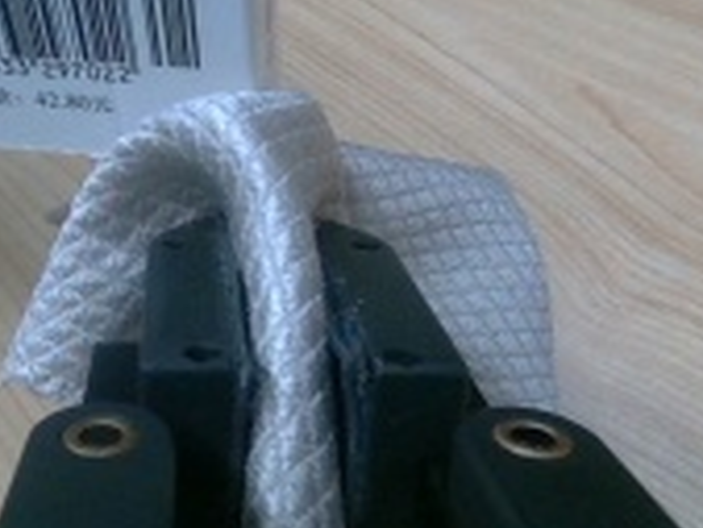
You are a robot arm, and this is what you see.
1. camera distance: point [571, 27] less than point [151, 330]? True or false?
false
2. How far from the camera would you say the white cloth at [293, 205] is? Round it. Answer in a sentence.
That's 4 in.
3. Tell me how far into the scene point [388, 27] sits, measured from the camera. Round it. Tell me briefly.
About 11 in.
